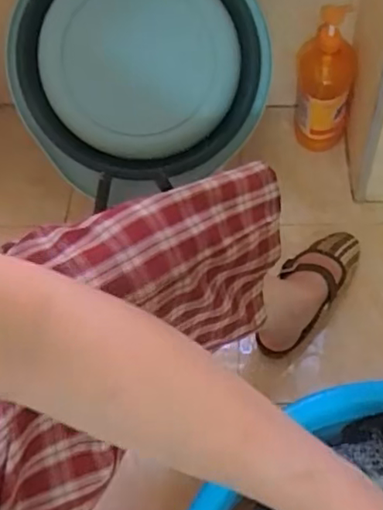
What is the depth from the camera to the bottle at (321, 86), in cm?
103.0
